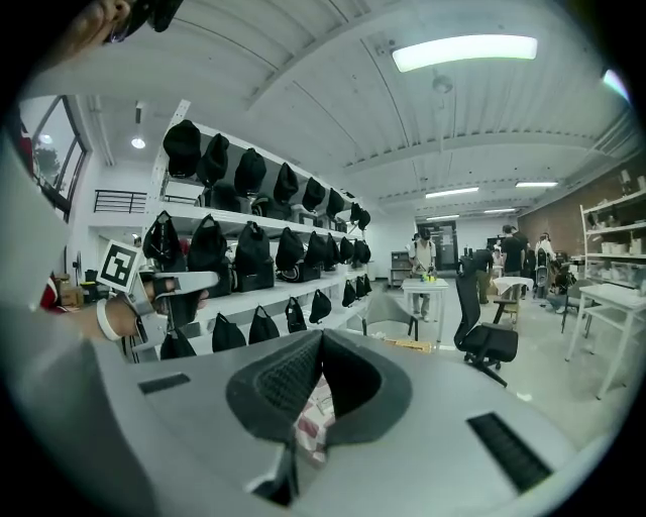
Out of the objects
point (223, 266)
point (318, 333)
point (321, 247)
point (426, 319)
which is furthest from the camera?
point (426, 319)

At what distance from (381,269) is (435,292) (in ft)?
10.664

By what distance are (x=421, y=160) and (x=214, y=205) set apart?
3097 mm

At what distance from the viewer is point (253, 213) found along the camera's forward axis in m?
0.974

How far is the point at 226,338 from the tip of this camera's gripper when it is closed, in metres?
0.609

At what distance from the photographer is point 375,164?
2258 millimetres

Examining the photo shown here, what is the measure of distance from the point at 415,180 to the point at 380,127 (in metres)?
1.863

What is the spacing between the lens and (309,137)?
1.805 m

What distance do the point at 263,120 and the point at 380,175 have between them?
7.754ft

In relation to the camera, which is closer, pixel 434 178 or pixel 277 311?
pixel 277 311

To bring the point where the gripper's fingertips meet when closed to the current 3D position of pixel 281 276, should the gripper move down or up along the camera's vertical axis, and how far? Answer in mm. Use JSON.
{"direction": "down", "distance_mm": 120}

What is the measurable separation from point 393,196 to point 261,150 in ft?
13.182

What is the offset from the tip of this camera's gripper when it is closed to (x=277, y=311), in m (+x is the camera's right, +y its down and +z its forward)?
(-0.453, 0.526, 1.397)

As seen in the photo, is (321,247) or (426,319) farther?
(426,319)

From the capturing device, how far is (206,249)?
50.8 centimetres

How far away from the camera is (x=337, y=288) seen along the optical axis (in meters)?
2.158

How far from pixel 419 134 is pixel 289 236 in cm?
238.9

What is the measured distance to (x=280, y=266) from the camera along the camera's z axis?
33.85 inches

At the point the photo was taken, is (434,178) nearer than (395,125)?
No

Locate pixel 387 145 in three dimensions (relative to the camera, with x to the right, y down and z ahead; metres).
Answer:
(1.020, -1.707, 1.948)

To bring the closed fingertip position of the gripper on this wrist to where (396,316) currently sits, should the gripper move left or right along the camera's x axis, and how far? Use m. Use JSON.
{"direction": "right", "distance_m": 0.760}

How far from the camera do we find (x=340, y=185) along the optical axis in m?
3.268

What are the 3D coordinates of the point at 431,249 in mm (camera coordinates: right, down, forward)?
(1867, -104, 2248)

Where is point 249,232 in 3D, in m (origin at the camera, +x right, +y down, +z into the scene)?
(-0.335, -0.110, 0.672)

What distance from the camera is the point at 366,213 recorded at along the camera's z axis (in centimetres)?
171.3

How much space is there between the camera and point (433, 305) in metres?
2.321

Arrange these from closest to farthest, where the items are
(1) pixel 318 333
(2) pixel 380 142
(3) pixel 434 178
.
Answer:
(1) pixel 318 333
(2) pixel 380 142
(3) pixel 434 178
